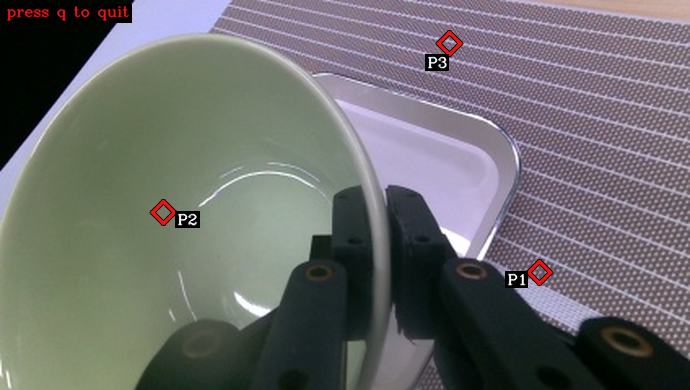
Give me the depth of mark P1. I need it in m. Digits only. 0.161
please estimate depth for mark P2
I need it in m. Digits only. 0.181
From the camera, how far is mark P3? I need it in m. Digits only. 0.222
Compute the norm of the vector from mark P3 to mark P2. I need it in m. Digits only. 0.195
